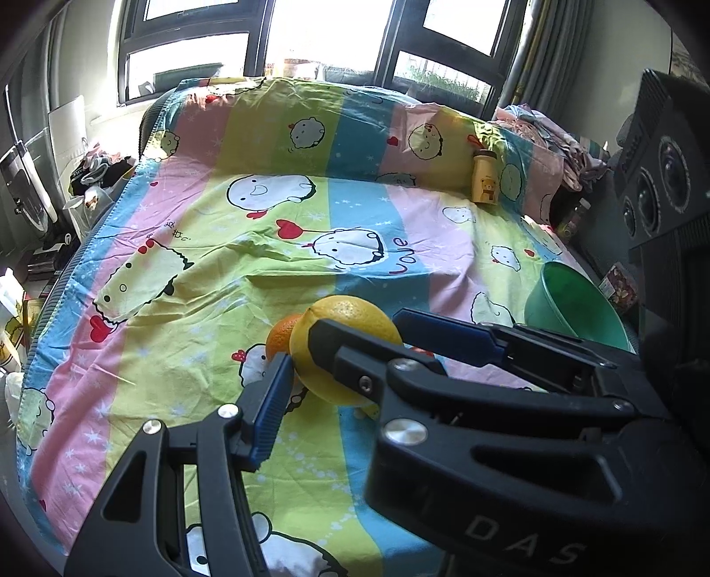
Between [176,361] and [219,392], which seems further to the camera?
[176,361]

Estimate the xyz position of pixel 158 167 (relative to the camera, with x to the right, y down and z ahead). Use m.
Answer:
(-0.397, -0.247, 0.398)

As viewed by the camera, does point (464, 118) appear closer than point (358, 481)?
No

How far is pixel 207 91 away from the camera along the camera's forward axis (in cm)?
42.3

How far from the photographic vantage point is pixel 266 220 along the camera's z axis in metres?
0.36

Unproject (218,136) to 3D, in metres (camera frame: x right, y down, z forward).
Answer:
(-0.292, -0.325, 0.453)

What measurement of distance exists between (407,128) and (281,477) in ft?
2.17

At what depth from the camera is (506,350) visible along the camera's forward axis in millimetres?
103

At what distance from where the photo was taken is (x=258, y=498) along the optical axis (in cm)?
14.2

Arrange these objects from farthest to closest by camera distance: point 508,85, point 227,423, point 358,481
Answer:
point 508,85 > point 358,481 > point 227,423

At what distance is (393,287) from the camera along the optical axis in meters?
0.31

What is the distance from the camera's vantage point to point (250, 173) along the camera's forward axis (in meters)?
0.48

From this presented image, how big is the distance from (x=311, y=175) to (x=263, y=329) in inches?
15.74

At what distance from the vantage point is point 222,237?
1.134 ft

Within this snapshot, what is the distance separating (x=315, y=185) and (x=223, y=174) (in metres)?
0.19

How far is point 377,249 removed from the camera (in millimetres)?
370

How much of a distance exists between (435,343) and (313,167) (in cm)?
52.5

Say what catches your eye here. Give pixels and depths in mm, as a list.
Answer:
- yellow bear bottle [485,183]: 551 mm
- green bowl [573,310]: 361 mm
